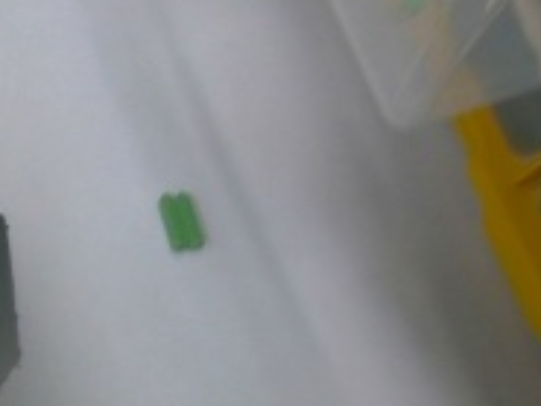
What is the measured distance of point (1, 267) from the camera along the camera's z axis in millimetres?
87

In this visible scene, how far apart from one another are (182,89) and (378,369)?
6.09 inches

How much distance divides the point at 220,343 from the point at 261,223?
5.5 cm

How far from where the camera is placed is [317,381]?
0.862 feet

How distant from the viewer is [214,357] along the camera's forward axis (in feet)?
0.86

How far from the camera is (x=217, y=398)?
256 mm

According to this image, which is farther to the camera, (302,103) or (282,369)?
(302,103)

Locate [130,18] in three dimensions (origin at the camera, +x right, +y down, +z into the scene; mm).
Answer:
(-69, -91, 310)

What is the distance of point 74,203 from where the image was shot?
10.85 inches

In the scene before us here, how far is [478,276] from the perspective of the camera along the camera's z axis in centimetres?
28.5

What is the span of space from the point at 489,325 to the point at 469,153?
0.08 meters

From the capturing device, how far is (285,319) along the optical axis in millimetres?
270

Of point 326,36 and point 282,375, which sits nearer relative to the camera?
point 282,375

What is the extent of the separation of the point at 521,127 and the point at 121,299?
181 mm

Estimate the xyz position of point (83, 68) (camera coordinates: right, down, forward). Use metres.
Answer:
(-0.089, -0.064, 0.298)

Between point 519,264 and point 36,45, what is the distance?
24.1 cm

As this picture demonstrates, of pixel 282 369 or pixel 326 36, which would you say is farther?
pixel 326 36

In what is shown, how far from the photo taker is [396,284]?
0.28 metres

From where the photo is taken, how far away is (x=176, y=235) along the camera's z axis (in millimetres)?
275

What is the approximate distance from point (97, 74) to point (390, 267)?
0.16 metres

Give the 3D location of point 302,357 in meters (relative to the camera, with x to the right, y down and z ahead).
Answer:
(0.013, 0.064, 0.265)
